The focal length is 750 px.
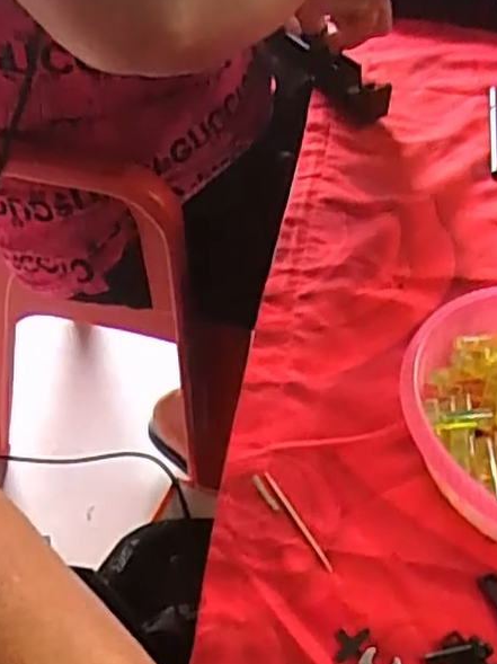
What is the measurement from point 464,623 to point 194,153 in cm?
44.3

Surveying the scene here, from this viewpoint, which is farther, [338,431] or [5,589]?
[338,431]

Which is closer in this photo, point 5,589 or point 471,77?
point 5,589

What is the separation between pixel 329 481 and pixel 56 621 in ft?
0.577

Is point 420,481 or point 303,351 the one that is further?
point 303,351

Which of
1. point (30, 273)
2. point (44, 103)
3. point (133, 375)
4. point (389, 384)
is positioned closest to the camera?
point (389, 384)

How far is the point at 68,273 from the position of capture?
674 mm

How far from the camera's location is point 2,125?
619 mm

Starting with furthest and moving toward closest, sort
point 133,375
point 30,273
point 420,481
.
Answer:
point 133,375 → point 30,273 → point 420,481

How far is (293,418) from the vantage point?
426 millimetres

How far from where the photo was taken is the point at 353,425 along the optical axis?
42.3 centimetres

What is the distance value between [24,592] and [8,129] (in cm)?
45.1

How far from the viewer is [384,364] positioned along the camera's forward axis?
17.77 inches

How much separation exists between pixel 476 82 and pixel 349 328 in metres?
0.353

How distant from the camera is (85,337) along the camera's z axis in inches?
40.65

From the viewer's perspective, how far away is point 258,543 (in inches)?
14.43

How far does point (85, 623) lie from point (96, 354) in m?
0.804

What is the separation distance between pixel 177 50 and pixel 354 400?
0.714 ft

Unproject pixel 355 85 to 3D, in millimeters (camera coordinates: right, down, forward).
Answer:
(91, -210, 645)

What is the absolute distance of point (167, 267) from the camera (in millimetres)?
676

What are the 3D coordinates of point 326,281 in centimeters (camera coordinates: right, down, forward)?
(5.2, -3.3, 49.9)

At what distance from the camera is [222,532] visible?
370 millimetres

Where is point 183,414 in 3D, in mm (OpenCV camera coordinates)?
(-78, 99, 898)
